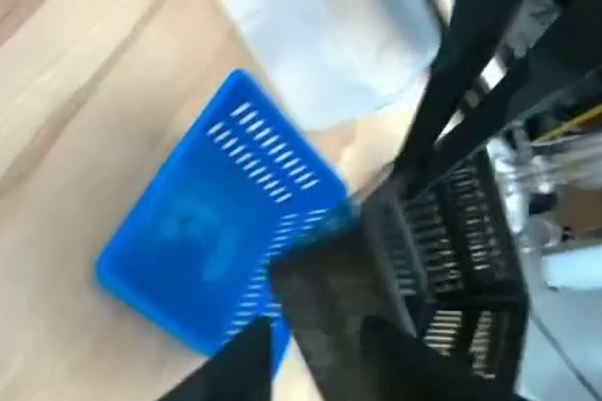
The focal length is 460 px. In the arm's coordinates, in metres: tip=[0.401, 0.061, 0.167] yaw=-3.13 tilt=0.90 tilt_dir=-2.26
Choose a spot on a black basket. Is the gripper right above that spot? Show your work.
Black basket: at (453, 269)
Where the gripper would land: (86, 362)
Error right in the picture ≈ 0.133 m
Error up in the picture ≈ 0.044 m
Picture right, in the arm's axes = (cos(yaw), sin(yaw)) = (cos(-3.13), sin(-3.13)) = (-1.000, -0.012)
Picture up, in the arm's axes = (-sin(yaw), cos(yaw)) = (0.012, -1.000)
Move = error right × picture right + error up × picture up = 0.133 × (-1.000, -0.012) + 0.044 × (0.012, -1.000) = (-0.132, -0.046) m
New position = tip + move = (0.401, 0.061) + (-0.132, -0.046) = (0.269, 0.015) m
Length of the move = √((-0.132)² + (-0.046)²) = 0.140 m
Lined up (within 0.02 m)? 0.140 ≥ 0.02, so no
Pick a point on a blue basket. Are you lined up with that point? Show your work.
Blue basket: at (244, 190)
Where the gripper would land: (86, 362)
Error right in the picture ≈ 0.095 m
Error up in the picture ≈ 0.123 m
Picture right, in the arm's axes = (cos(yaw), sin(yaw)) = (cos(-3.13), sin(-3.13)) = (-1.000, -0.012)
Picture up, in the arm's axes = (-sin(yaw), cos(yaw)) = (0.012, -1.000)
Move = error right × picture right + error up × picture up = 0.095 × (-1.000, -0.012) + 0.123 × (0.012, -1.000) = (-0.094, -0.124) m
New position = tip + move = (0.401, 0.061) + (-0.094, -0.124) = (0.307, -0.063) m
Length of the move = √((-0.094)² + (-0.124)²) = 0.156 m
Lined up (within 0.02 m)? 0.156 ≥ 0.02, so no
